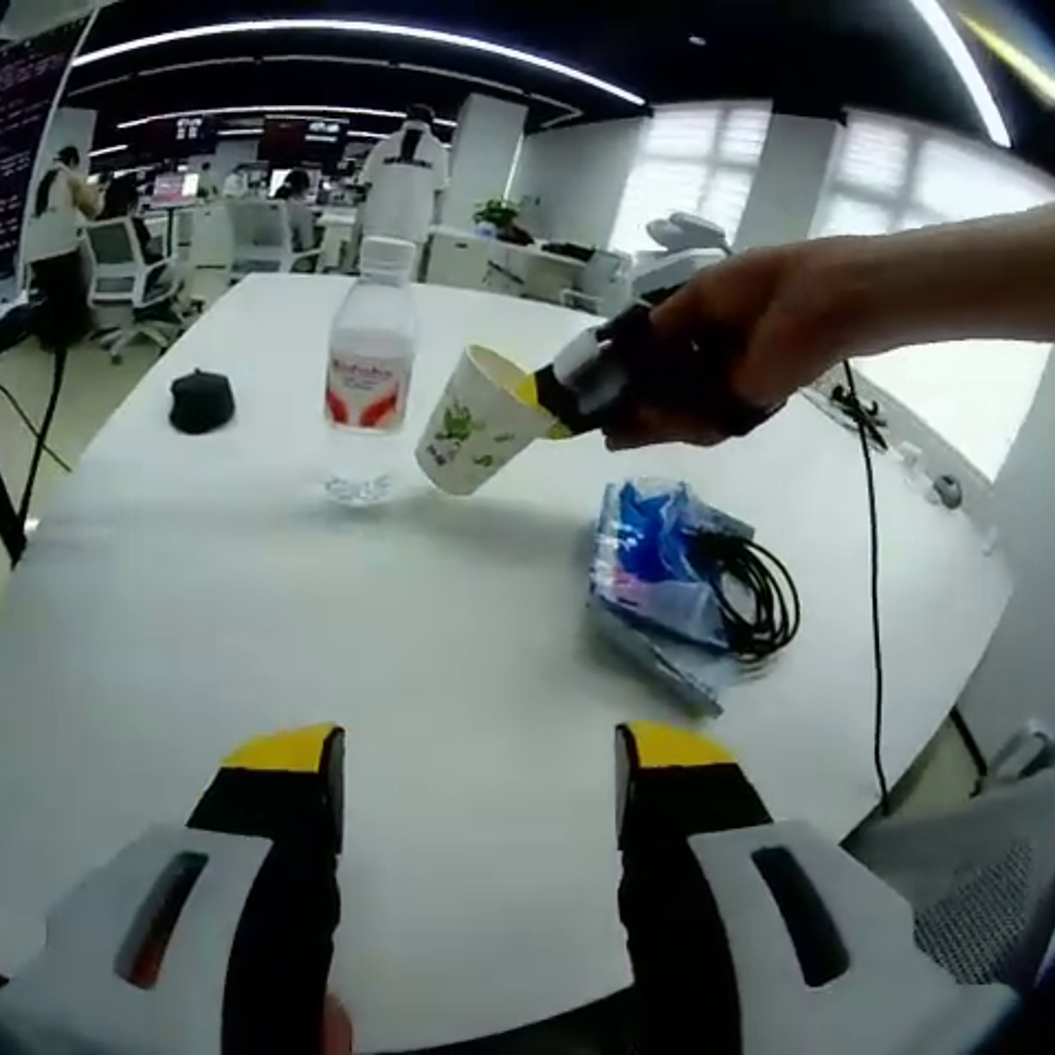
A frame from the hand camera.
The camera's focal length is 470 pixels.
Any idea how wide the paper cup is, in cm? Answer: 6
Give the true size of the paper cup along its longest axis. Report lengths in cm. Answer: 10
